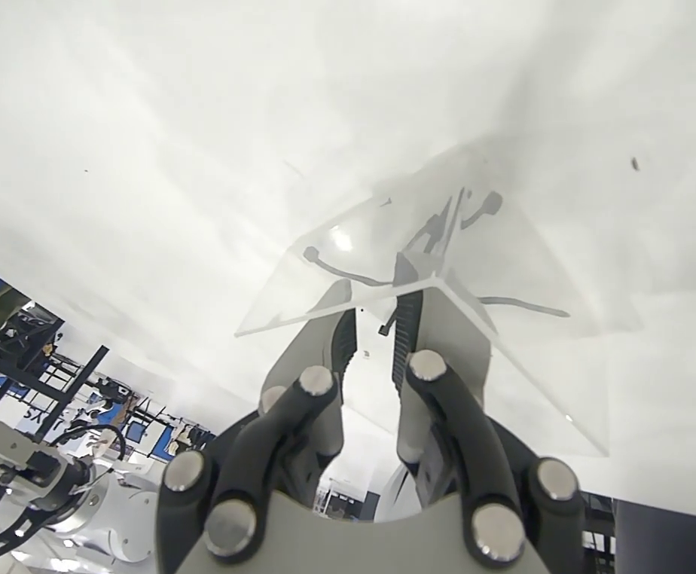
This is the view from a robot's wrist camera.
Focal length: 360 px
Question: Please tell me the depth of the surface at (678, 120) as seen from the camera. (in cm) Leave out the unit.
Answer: 6.3

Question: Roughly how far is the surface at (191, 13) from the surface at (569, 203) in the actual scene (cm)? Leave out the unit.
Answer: 9.8

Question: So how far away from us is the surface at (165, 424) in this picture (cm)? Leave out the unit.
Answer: 424.8

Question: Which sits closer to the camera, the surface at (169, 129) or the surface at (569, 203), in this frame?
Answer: surface at (569, 203)

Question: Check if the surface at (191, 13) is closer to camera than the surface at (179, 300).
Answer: Yes.

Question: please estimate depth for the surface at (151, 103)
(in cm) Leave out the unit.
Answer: 10.7

